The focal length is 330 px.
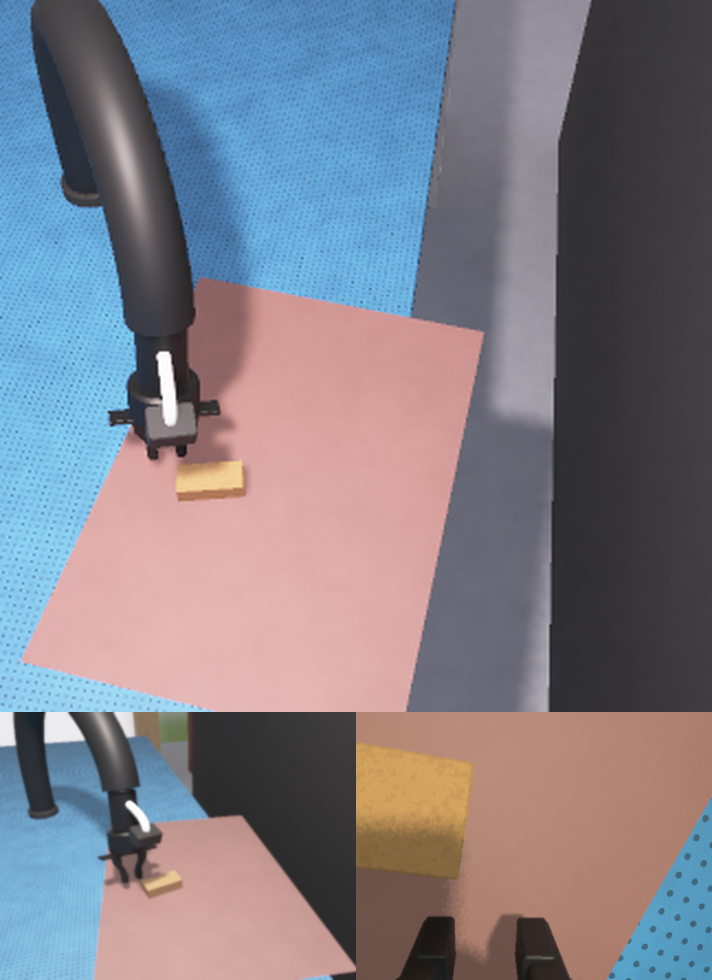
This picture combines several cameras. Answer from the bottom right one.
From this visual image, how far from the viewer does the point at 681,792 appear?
0.469ft

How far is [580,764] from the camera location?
13.0 cm

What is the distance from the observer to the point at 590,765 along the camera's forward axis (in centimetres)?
13.1

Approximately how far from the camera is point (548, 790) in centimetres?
12.7

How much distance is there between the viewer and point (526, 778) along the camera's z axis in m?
0.125

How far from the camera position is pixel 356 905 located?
11.2 centimetres

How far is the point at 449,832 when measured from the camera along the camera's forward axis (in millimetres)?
97
